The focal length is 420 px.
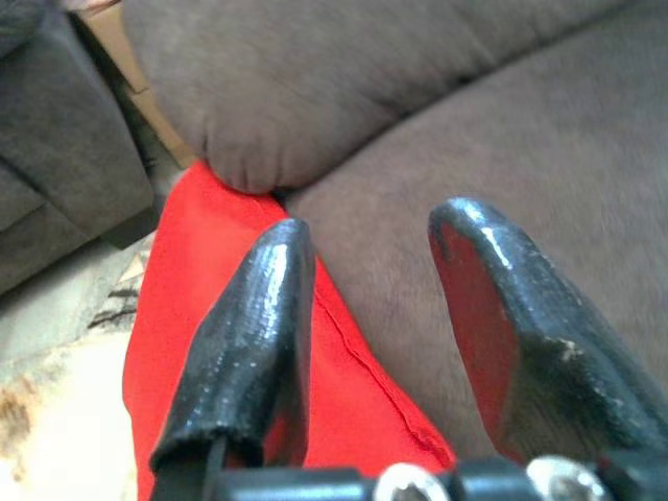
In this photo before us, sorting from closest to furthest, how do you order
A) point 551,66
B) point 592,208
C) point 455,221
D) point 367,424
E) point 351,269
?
point 455,221
point 367,424
point 592,208
point 351,269
point 551,66

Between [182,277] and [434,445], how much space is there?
21.9cm

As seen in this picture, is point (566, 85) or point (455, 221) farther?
point (566, 85)

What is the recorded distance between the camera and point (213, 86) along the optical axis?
307mm

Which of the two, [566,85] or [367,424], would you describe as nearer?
[367,424]

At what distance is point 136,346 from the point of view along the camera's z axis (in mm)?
388

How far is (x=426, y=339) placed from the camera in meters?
0.232

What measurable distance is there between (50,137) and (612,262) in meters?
0.925

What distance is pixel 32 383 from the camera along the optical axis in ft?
2.835

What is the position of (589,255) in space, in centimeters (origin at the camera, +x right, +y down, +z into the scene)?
(13.6, 0.6, 21.8)

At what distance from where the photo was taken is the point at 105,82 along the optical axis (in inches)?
35.80

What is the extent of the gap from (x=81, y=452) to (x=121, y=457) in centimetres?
8.9

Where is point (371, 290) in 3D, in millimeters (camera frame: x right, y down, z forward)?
(26, 30, 266)

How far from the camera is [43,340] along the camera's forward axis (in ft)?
3.038

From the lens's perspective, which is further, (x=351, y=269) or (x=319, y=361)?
(x=351, y=269)

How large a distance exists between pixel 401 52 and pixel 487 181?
126mm

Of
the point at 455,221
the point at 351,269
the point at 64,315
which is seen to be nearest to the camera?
the point at 455,221

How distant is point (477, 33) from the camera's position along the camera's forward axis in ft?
1.104

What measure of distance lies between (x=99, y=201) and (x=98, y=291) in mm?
213

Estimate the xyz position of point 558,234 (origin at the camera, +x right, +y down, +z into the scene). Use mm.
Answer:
(127, -5, 231)

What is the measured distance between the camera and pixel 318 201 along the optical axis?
12.97 inches

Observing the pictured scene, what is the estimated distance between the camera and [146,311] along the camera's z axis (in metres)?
0.372

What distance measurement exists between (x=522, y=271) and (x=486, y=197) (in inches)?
8.43
